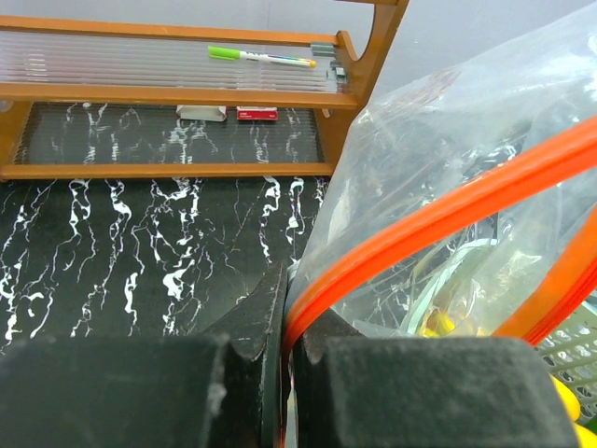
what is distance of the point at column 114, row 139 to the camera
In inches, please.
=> 22.6 inches
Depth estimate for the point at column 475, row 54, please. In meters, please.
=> 0.644 meters
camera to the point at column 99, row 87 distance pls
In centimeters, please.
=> 41.2 centimeters
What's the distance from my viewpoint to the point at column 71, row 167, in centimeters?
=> 51.4 centimeters
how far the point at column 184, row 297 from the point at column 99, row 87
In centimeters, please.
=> 26.6 centimeters
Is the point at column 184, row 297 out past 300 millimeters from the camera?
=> Yes
